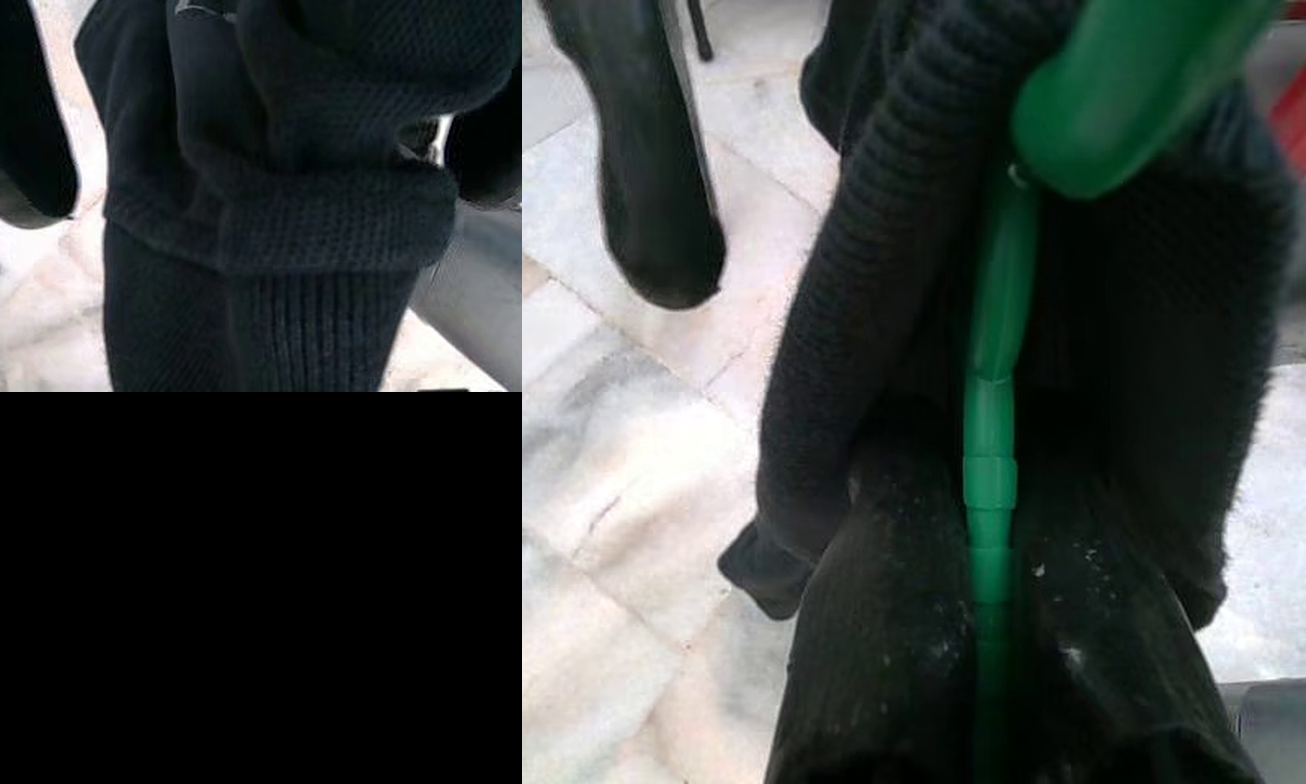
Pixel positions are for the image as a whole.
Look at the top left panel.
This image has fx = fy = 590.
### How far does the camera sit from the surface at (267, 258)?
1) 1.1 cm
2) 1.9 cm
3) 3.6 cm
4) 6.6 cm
4)

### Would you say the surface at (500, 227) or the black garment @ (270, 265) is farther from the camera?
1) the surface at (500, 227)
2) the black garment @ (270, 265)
1)

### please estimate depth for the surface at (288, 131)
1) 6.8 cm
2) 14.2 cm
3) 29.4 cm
1)

